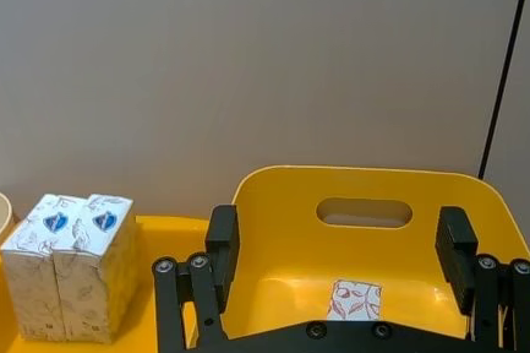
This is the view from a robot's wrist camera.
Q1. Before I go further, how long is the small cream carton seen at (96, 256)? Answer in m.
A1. ~0.113 m

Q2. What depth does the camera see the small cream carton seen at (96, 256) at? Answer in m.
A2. ~0.325 m

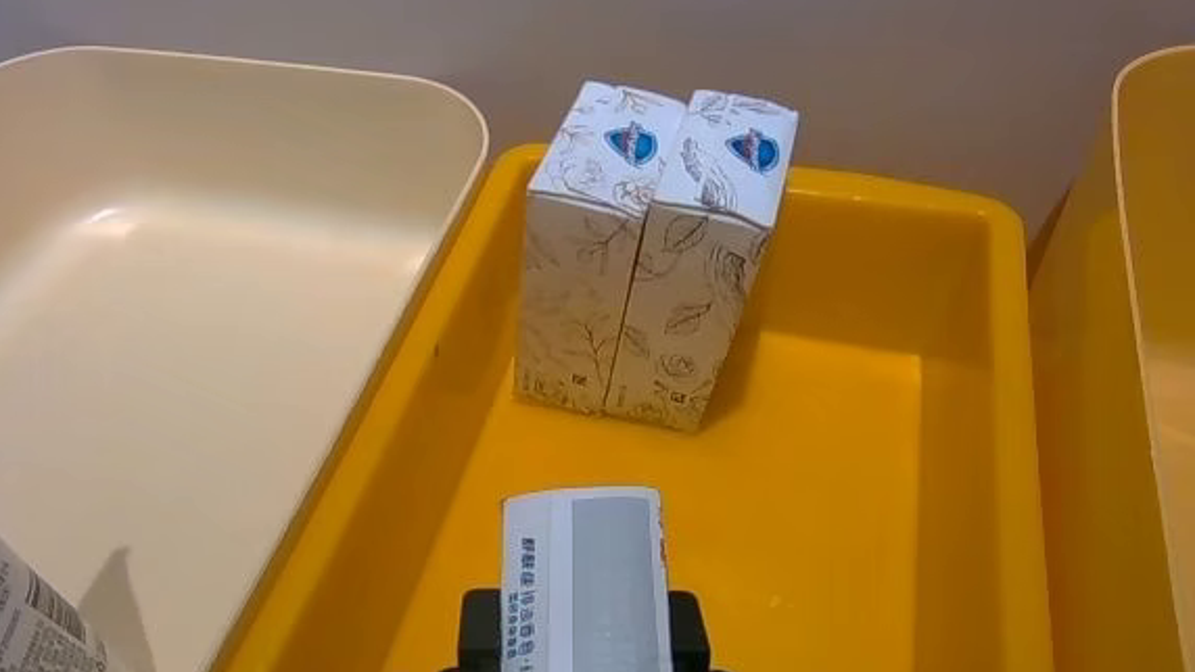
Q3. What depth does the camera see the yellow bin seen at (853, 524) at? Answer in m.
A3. ~0.282 m

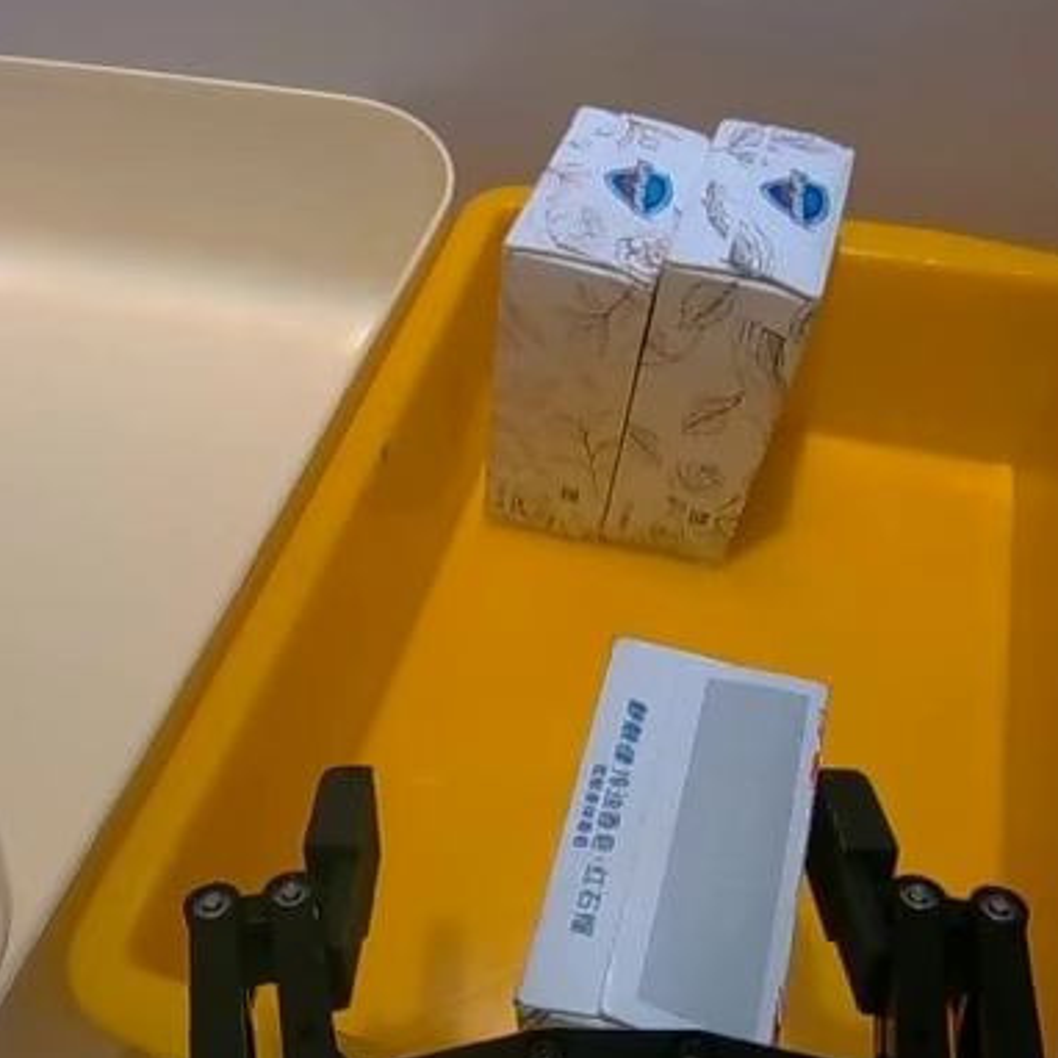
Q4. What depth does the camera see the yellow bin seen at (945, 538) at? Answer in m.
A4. ~0.315 m

